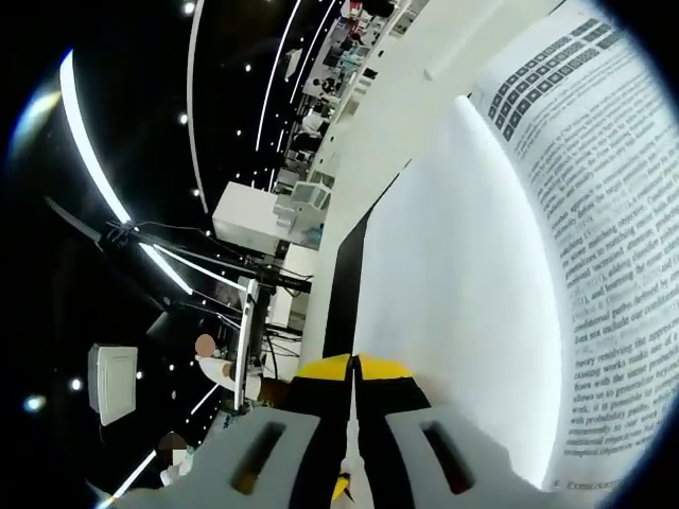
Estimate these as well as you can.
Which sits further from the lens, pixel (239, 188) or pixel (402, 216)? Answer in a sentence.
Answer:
Pixel (239, 188) is the more distant one.
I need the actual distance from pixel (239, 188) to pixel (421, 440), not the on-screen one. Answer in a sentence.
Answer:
It's about 501.2 cm.
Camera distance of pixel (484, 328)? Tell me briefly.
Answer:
Around 7.7 cm.
